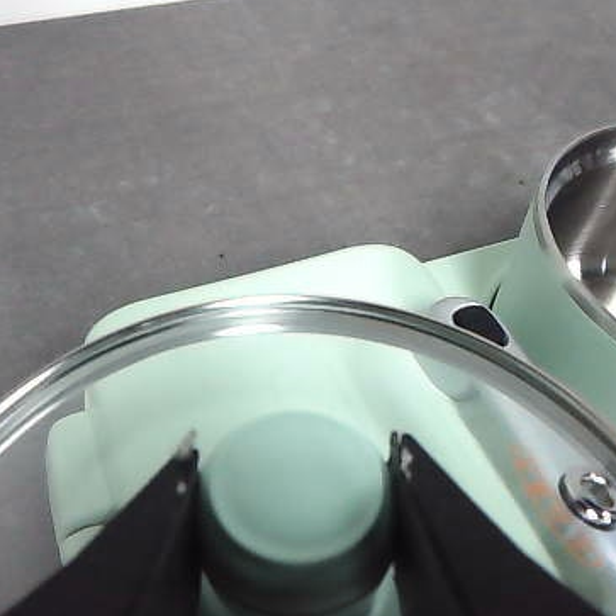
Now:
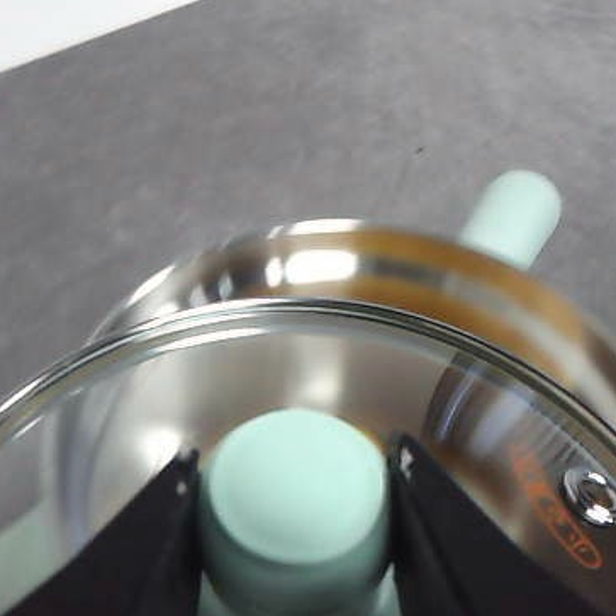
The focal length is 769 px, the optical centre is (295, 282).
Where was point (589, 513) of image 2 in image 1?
moved
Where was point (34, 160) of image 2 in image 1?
[431, 44]
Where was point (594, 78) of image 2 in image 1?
out of view
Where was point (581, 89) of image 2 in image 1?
out of view
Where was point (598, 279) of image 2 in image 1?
out of view
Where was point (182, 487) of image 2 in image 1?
on the gripper
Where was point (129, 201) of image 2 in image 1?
[500, 94]
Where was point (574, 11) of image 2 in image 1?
out of view
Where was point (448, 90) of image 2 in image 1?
out of view
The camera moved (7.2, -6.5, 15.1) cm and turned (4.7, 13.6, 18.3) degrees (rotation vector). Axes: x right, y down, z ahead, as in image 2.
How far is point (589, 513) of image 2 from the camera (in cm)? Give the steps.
Same point in image 1: it moved, so can't triangulate
Depth by eye ~ 15.5 cm
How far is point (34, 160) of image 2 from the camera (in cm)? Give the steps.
Same point in image 1: (431, 44)
Lens distortion: small
Without the rotation = (431, 44) rotated by (-4.7, -13.6, -18.3) degrees = (179, 110)
Shift in x = 179 - 34 = 145 px
Pixels from centre = 179 - 295 = -116 px
Depth = (focal length * move right - pixels from centre * move ahead) / shift = (769 * 7.2 - (-116) * 15.1) / 145 = (5536.8 - (-1751.6)) / 145 = 7288.4 / 145 = 50.3 cm
